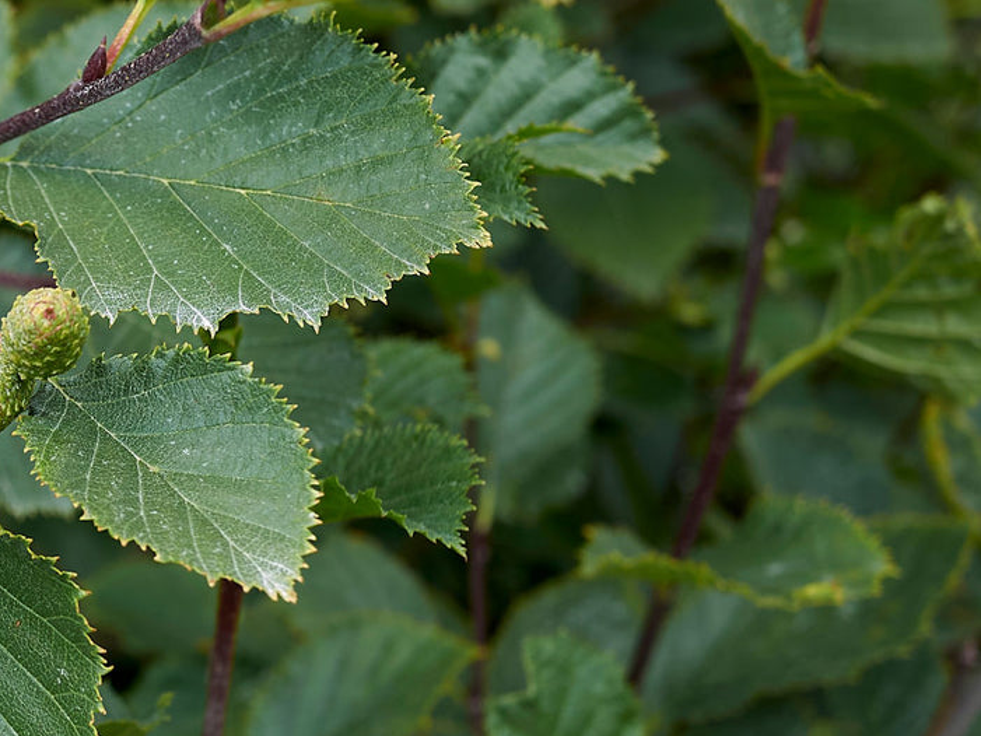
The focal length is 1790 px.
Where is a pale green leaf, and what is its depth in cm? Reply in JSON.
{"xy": [242, 182], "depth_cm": 25.0}
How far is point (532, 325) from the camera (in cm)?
45.0
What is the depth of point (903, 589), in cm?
41.8
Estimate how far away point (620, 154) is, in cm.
29.4
